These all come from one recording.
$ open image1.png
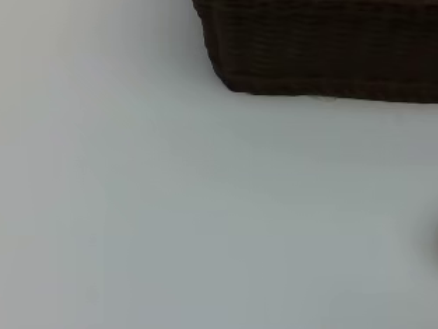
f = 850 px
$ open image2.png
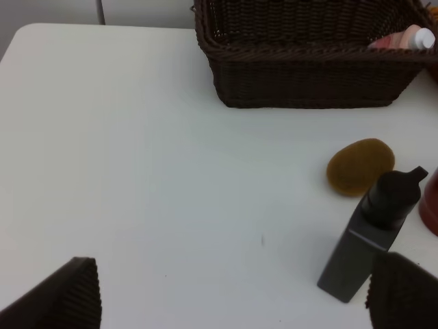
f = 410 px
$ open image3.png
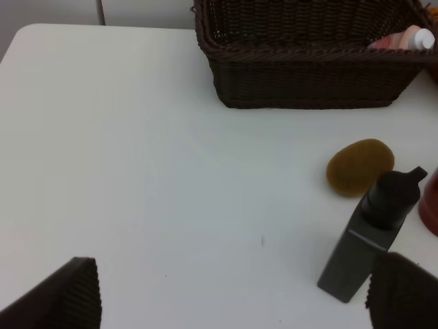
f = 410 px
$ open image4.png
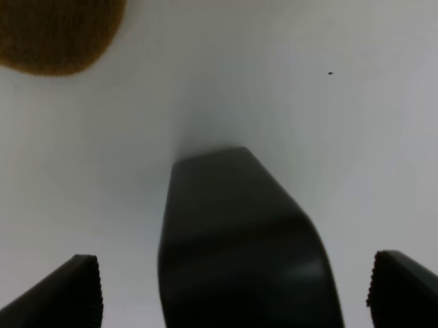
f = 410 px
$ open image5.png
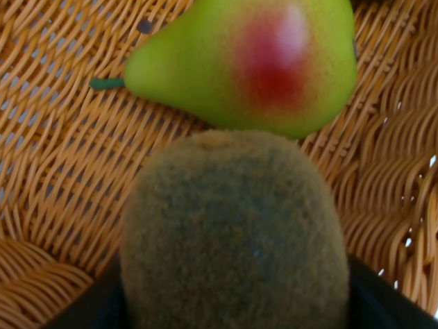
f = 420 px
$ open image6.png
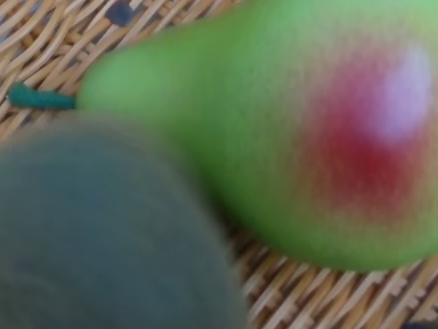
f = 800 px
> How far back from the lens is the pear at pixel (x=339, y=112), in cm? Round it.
16 cm
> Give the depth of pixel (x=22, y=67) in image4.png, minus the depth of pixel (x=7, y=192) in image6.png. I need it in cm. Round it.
-3 cm
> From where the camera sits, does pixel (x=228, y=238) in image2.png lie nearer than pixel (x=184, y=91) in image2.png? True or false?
True
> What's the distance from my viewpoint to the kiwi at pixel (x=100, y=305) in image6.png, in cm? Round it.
15 cm
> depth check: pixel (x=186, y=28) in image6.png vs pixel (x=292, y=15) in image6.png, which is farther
Pixel (x=186, y=28) in image6.png
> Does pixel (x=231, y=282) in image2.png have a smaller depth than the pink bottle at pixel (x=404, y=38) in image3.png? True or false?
True
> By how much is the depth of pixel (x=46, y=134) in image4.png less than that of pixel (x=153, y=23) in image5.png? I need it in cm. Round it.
5 cm
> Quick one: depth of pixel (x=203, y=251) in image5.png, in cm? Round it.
9 cm
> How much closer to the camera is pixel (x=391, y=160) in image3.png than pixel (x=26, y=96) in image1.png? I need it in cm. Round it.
12 cm
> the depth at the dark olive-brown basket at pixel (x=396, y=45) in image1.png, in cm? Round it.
57 cm
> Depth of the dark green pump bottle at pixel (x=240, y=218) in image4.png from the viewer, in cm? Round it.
9 cm
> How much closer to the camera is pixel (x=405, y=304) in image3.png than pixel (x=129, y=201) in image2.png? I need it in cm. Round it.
40 cm
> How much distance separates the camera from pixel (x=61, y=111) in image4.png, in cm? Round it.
16 cm
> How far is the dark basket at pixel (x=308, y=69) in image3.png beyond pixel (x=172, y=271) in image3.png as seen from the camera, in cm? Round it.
10 cm
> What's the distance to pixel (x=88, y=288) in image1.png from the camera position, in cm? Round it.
49 cm
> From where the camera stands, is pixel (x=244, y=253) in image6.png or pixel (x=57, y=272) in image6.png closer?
Pixel (x=57, y=272) in image6.png
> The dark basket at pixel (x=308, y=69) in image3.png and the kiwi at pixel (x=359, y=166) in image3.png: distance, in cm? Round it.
15 cm
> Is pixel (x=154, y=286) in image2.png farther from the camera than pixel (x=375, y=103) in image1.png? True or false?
False
